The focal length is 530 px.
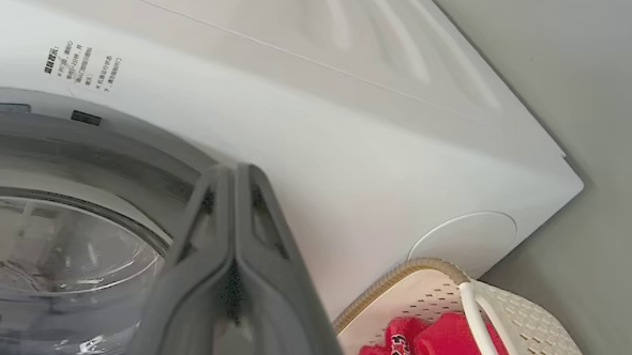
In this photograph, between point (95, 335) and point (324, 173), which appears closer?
point (324, 173)

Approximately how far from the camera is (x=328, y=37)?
1.587ft

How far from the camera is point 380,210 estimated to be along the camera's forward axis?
500mm

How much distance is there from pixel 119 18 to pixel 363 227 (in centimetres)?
29.1

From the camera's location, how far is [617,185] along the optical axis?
53.1 centimetres

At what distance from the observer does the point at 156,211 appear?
0.39 meters

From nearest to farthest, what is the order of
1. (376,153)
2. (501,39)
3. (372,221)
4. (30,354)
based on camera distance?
(376,153)
(372,221)
(30,354)
(501,39)

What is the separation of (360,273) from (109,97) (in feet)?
1.04

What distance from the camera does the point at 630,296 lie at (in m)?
0.51

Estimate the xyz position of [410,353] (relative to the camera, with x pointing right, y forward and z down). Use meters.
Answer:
(0.084, 0.547, 0.161)

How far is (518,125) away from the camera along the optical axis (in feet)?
1.83

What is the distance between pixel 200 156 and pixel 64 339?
0.34 meters

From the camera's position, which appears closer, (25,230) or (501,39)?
(25,230)

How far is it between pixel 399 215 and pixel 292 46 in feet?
0.60

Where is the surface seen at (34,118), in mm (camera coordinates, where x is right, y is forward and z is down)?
(-186, 324, -37)

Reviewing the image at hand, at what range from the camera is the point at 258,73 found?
0.38m

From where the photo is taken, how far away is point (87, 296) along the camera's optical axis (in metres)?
0.58

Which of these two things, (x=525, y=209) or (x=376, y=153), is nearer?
(x=376, y=153)

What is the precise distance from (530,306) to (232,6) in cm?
37.0

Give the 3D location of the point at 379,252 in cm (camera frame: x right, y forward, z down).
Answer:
(5.8, 54.5, 7.0)

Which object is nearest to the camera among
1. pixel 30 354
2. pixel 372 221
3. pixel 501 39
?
pixel 372 221

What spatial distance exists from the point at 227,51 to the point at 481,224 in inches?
11.98

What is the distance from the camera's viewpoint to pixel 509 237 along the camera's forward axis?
0.57 m
